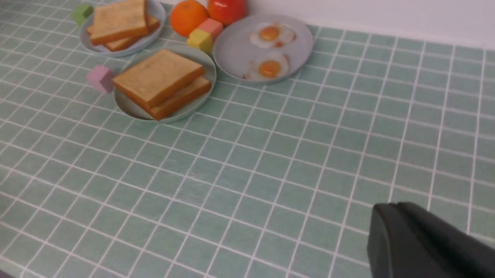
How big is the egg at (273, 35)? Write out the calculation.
Actual size ≈ 9.0 cm
Endpoints: (250, 35), (295, 35)
Size in pixels = 295 - 250 = 45 px
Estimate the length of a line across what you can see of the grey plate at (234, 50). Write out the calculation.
Actual size ≈ 18.7 cm
Endpoints: (213, 49), (312, 49)
Size in pixels = 312 - 213 = 99 px
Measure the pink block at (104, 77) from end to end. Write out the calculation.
Actual size ≈ 4.7 cm
Endpoints: (94, 88), (111, 70)
Size in pixels = √((111 - 94)² + (88 - 70)²) = 25 px
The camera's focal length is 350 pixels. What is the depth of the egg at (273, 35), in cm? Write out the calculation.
Distance from the camera = focal length · actual size / size in pixels = 350 · 9.0 / 45 = 70.0 cm
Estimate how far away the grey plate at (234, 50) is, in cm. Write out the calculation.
Distance from the camera = focal length · actual size / size in pixels = 350 · 18.7 / 99 = 66.1 cm
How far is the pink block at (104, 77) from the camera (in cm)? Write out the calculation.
Distance from the camera = focal length · actual size / size in pixels = 350 · 4.7 / 25 = 65.8 cm
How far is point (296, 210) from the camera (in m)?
0.483
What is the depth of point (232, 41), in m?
0.696
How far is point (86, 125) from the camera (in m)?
0.627
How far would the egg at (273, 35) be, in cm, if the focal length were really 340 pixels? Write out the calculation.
Distance from the camera = focal length · actual size / size in pixels = 340 · 9.0 / 45 = 68.0 cm
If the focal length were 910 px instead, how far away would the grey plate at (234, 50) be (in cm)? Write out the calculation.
Distance from the camera = focal length · actual size / size in pixels = 910 · 18.7 / 99 = 171.9 cm
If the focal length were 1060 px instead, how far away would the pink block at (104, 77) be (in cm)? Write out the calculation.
Distance from the camera = focal length · actual size / size in pixels = 1060 · 4.7 / 25 = 199.3 cm
